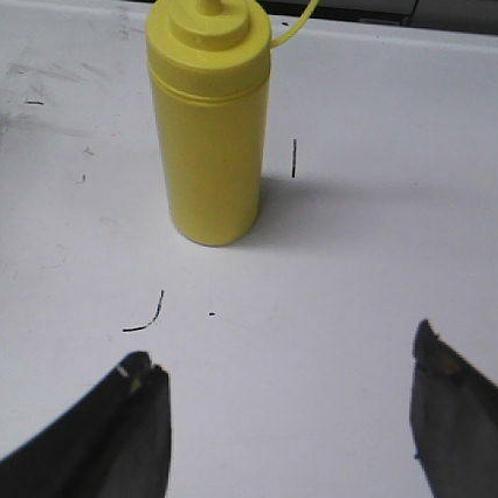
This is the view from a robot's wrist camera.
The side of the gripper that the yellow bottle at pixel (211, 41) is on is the left.
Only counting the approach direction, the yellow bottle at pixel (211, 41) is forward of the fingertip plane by 7.1 in.
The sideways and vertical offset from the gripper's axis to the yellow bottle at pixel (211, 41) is 1.3 in left and 2.3 in up.
